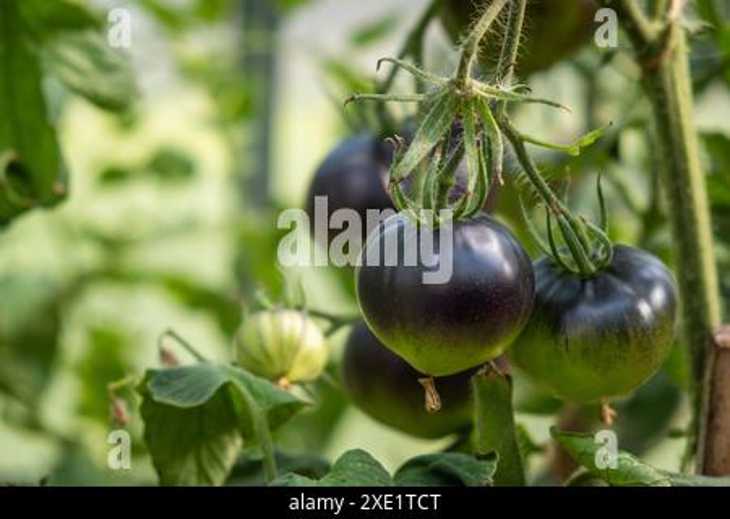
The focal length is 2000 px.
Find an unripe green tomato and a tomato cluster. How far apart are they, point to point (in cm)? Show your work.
Unripe green tomato: pixel (281, 346), depth ≈ 75.2 cm
Tomato cluster: pixel (487, 308), depth ≈ 64.1 cm
Difference in the image plane ≈ 7.3 cm
Depth difference = 75.2 − 64.1 = 11.1 cm
Total distance = √(difference in the image plane² + depth difference²) = √(7.3² + 11.1²) = 13.3 cm
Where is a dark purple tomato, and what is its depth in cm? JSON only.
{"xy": [445, 299], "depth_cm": 64.1}
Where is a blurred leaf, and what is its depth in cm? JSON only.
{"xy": [206, 419], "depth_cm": 74.0}
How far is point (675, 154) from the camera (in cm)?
75.1
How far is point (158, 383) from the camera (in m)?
0.718
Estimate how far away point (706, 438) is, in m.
0.714
